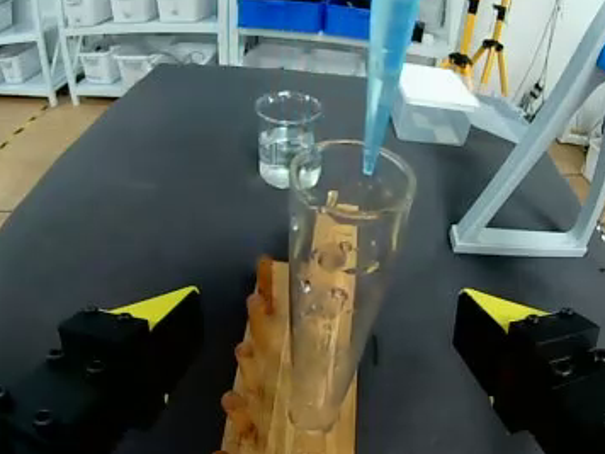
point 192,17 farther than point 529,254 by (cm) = 126.8
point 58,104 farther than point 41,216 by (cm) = 169.8
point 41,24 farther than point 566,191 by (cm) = 121.2
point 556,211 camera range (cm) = 36.1
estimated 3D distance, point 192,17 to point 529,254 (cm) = 186.6
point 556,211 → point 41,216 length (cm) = 59.6
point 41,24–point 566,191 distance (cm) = 270.8
